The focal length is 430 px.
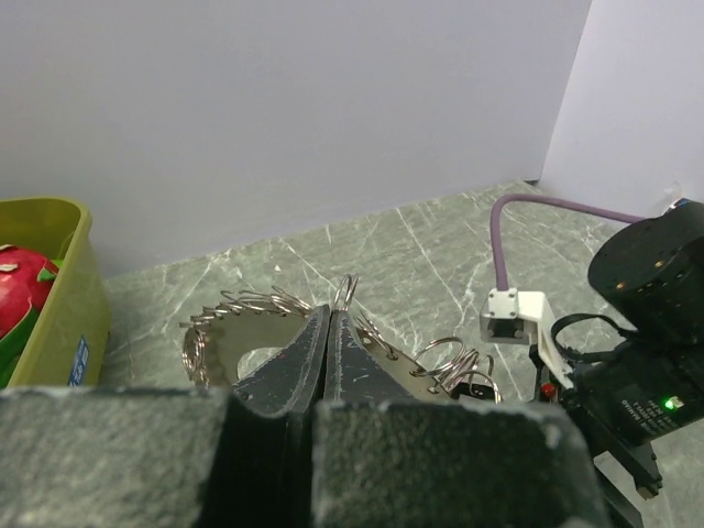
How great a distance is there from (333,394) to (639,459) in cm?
28.5

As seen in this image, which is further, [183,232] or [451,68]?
[451,68]

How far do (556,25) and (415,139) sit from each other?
328 millimetres

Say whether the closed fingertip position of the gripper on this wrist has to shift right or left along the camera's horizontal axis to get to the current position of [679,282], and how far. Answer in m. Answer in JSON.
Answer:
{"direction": "right", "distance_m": 0.178}

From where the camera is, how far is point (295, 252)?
2.347ft

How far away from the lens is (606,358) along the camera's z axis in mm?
290

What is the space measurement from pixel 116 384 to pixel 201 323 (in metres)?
0.385

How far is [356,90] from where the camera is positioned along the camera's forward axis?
2.208ft

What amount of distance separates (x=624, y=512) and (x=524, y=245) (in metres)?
0.525

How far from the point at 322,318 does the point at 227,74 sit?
1.790 ft

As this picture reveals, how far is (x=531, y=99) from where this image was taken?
844mm

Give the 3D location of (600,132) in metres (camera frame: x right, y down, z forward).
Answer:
(0.479, -0.258, 0.819)

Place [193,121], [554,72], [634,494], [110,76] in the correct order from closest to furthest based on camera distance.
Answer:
1. [634,494]
2. [110,76]
3. [193,121]
4. [554,72]

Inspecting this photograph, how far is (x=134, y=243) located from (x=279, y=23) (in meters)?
0.379

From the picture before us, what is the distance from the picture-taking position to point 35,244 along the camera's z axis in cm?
52.0

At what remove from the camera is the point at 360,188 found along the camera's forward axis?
78.1 cm

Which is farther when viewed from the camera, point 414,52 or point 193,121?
point 414,52

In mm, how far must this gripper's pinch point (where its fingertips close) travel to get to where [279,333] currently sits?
34

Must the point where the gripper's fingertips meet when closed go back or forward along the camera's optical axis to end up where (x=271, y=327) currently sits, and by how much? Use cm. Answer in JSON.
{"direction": "forward", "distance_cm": 2.3}

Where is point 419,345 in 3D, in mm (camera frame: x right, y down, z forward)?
(88, 101, 548)

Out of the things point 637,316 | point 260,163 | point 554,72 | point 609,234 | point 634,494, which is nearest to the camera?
point 637,316

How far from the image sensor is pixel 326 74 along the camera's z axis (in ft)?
2.086

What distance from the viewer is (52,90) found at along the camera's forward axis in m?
0.499

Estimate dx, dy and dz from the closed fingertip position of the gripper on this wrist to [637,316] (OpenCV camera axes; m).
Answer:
(0.168, 0.010, 0.092)

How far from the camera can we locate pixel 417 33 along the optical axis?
0.664m

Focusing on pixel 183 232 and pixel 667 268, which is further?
pixel 183 232

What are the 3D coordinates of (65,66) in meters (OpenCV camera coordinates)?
(-0.329, -0.231, 0.492)
